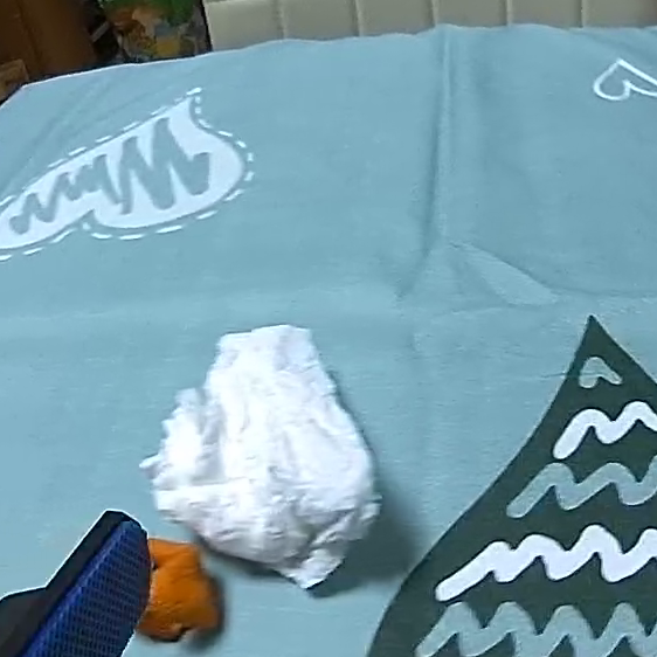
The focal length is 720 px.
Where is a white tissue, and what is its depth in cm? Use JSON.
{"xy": [260, 465], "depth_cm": 19.0}
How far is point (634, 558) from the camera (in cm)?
19.0
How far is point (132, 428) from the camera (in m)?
0.24
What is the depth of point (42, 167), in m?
0.40
